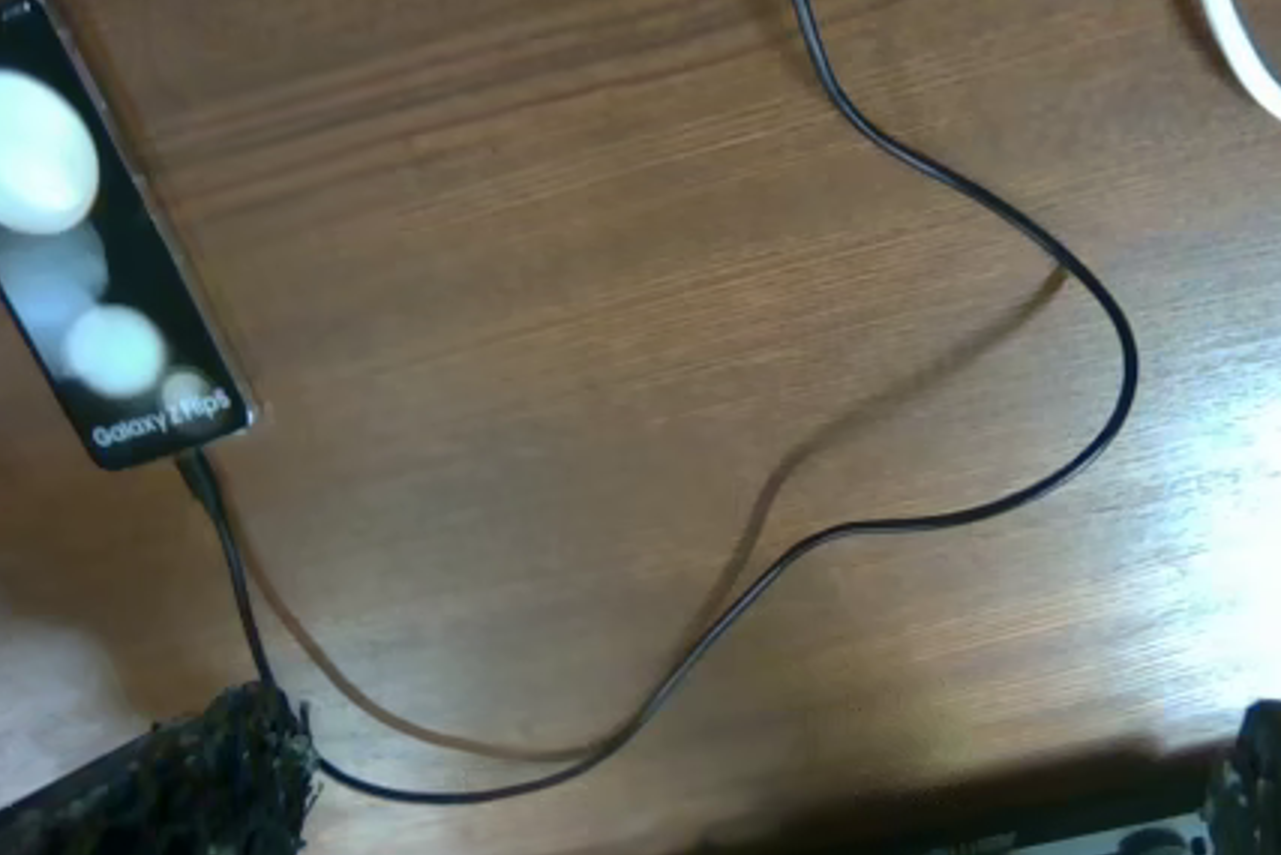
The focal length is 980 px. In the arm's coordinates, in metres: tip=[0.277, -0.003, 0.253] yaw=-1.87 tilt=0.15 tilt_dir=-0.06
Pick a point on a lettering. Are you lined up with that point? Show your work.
Lettering: pixel (166, 415)
Going straight down, the gripper lands at: (802, 275)
Offset right in the picture ≈ -0.242 m
Offset up in the picture ≈ -0.055 m
Picture right, in the arm's axes = (cos(yaw), sin(yaw)) = (cos(-1.87), sin(-1.87)) = (-0.295, -0.956)
Picture up, in the arm's axes = (-sin(yaw), cos(yaw)) = (0.956, -0.295)
Move = offset right · picture right + offset up · picture up = -0.242 · (-0.295, -0.956) + (-0.055) · (0.956, -0.295) = (0.019, 0.248) m
Target = tip + move = (0.277, -0.003) + (0.019, 0.248) = (0.296, 0.245) m
Distance to move = √(0.019² + 0.248²) = 0.249 m
Lined up (within 0.02 m)? 0.249 ≥ 0.02, so no
